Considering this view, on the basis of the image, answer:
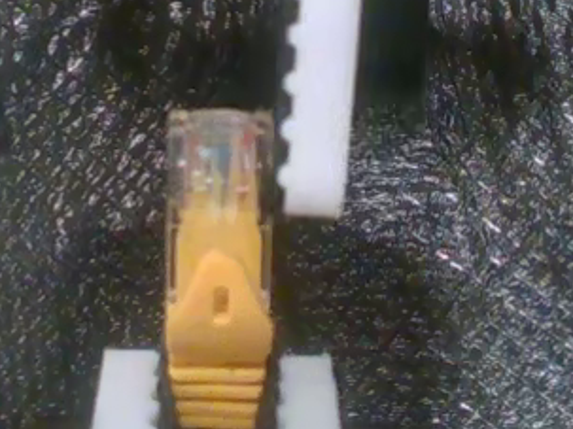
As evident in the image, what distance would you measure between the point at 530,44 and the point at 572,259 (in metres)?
0.075

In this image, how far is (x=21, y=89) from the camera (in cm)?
40.5

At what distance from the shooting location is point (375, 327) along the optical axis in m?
0.396

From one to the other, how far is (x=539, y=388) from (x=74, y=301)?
0.160m

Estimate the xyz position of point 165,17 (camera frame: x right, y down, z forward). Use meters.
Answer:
(-0.043, -0.070, 0.404)

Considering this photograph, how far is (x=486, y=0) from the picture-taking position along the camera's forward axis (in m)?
0.400

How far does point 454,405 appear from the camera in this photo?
0.394m

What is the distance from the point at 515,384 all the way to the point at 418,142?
0.284 feet

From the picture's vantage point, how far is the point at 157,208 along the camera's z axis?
1.315 ft

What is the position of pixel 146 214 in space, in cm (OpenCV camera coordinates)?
(-4.9, 0.0, 40.1)

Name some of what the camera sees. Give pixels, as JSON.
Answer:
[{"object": "small clear plastic plug", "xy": [218, 163]}, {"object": "long thin yellow-orange network cable", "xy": [218, 305]}]

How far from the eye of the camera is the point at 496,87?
399mm

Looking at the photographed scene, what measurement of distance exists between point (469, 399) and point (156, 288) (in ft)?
0.367

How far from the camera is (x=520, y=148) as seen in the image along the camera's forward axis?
398 mm

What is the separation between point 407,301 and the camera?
1.301 ft
